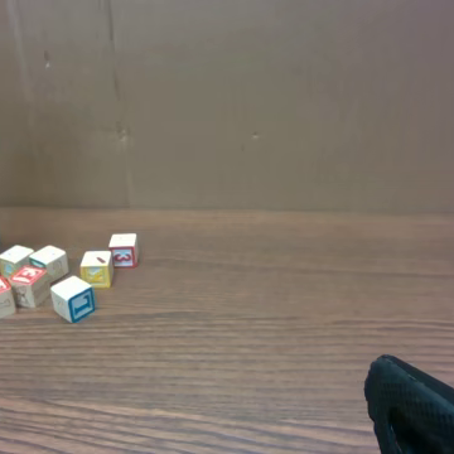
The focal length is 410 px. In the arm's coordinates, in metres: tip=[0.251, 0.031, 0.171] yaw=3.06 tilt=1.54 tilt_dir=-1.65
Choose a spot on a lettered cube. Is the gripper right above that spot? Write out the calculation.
Lettered cube: at (122, 245)
Spot straight below the gripper: below the picture
Gap right in the picture ≈ -0.065 m
Gap up in the picture ≈ 0.347 m
Picture right, in the arm's axes = (cos(yaw), sin(yaw)) = (cos(3.06), sin(3.06)) = (-0.997, 0.082)
Picture up, in the arm's axes = (-sin(yaw), cos(yaw)) = (-0.082, -0.997)
Move = gap right * picture right + gap up * picture up = -0.065 * (-0.997, 0.082) + 0.347 * (-0.082, -0.997) = (0.036, -0.351) m
Goal = tip + move = (0.251, 0.031) + (0.036, -0.351) = (0.287, -0.320) m
Distance to move = sqrt(0.036^2 + (-0.351)^2) = 0.353 m
Lined up (within 0.02 m)? 0.353 >= 0.02, so no
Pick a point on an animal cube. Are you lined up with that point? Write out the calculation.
Animal cube: at (72, 291)
Spot straight below the gripper: below the picture
Gap right in the picture ≈ -0.104 m
Gap up in the picture ≈ 0.256 m
Picture right, in the arm's axes = (cos(yaw), sin(yaw)) = (cos(3.06), sin(3.06)) = (-0.997, 0.082)
Picture up, in the arm's axes = (-sin(yaw), cos(yaw)) = (-0.082, -0.997)
Move = gap right * picture right + gap up * picture up = -0.104 * (-0.997, 0.082) + 0.256 * (-0.082, -0.997) = (0.083, -0.264) m
Goal = tip + move = (0.251, 0.031) + (0.083, -0.264) = (0.334, -0.233) m
Distance to move = sqrt(0.083^2 + (-0.264)^2) = 0.277 m
Lined up (within 0.02 m)? 0.277 >= 0.02, so no
